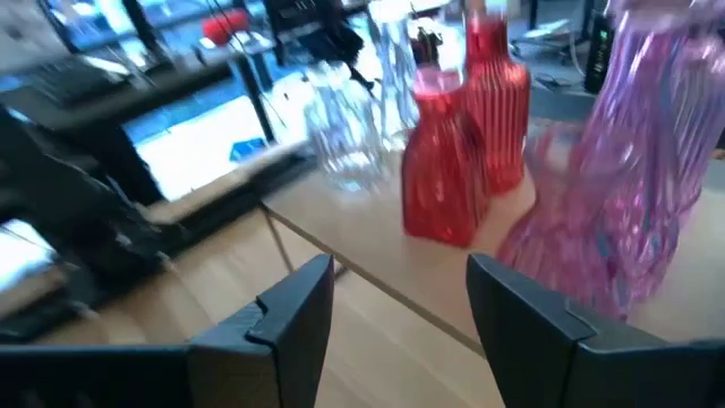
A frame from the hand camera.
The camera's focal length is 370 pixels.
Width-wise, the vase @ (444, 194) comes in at five centimetres.
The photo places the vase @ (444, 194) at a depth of twenty-three centimetres.
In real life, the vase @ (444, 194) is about eleven centimetres long.
